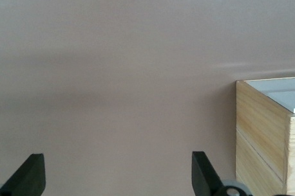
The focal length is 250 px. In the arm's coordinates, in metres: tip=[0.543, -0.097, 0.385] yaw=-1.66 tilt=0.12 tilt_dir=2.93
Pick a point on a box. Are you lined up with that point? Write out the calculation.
Box: pixel (275, 141)
Where the gripper would land: (133, 53)
Error right in the picture ≈ 0.241 m
Error up in the picture ≈ -0.128 m
Picture right, in the arm's axes = (cos(yaw), sin(yaw)) = (cos(-1.66), sin(-1.66)) = (-0.089, -0.996)
Picture up, in the arm's axes = (-sin(yaw), cos(yaw)) = (0.996, -0.089)
Move = error right × picture right + error up × picture up = 0.241 × (-0.089, -0.996) + (-0.128) × (0.996, -0.089) = (-0.149, -0.229) m
Goal = tip + move = (0.543, -0.097) + (-0.149, -0.229) = (0.394, -0.326) m
Length of the move = √((-0.149)² + (-0.229)²) = 0.273 m
Lined up (within 0.02 m)? 0.273 ≥ 0.02, so no
